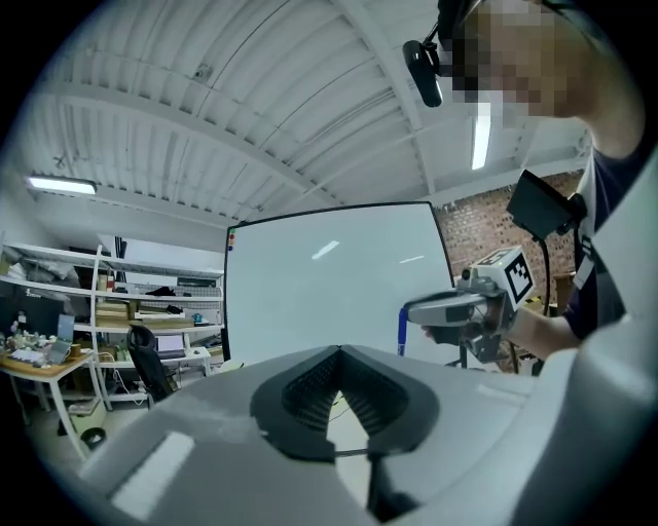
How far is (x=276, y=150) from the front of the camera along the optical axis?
4.698 ft

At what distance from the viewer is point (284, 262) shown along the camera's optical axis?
72.7 centimetres

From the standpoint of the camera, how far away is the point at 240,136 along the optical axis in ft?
3.78

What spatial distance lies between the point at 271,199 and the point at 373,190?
162.2 centimetres

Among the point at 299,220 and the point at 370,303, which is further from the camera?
the point at 299,220

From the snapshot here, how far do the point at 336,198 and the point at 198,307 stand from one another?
368.1 cm

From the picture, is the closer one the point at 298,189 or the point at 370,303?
the point at 370,303

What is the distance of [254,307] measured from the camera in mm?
690

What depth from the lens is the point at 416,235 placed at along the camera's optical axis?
0.72 m

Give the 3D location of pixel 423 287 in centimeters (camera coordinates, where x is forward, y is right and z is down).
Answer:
(66.4, 42.0, 10.2)

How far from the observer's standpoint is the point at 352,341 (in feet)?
2.09

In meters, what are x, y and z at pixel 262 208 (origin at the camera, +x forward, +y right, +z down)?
(2.380, -1.173, -0.961)

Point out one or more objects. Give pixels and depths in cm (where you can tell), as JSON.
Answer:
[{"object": "whiteboard", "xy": [329, 289], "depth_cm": 69.0}, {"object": "marker", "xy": [401, 332]}]

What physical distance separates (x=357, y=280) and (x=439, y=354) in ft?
1.75

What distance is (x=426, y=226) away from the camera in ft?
2.38

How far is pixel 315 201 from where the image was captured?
2.40 meters

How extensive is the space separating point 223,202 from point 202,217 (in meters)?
0.48

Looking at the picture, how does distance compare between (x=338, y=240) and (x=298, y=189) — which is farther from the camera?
(x=298, y=189)
